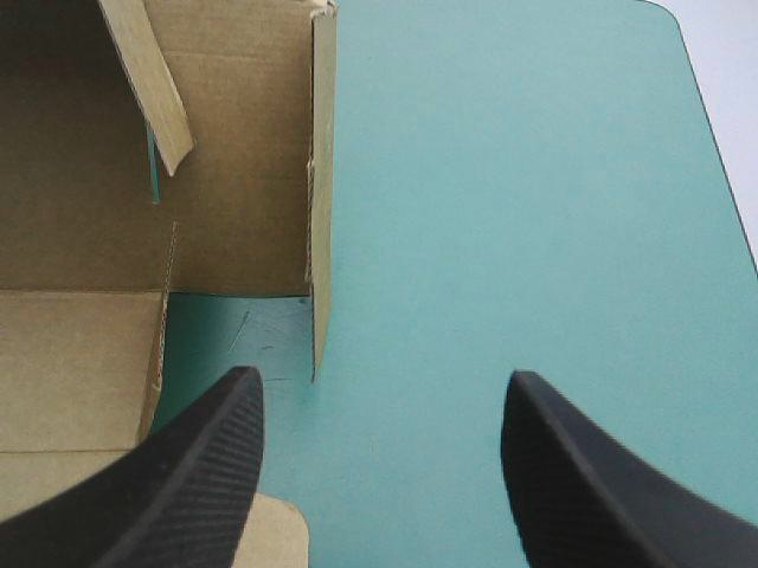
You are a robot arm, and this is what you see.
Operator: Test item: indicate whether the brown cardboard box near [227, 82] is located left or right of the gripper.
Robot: left
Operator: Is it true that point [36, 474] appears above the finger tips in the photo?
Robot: no
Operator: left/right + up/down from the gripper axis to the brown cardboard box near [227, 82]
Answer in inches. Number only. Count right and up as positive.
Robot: [-2.9, 2.1]
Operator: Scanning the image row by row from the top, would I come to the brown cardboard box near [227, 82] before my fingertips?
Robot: yes
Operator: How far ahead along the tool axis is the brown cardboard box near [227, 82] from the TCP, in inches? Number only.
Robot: 7.3
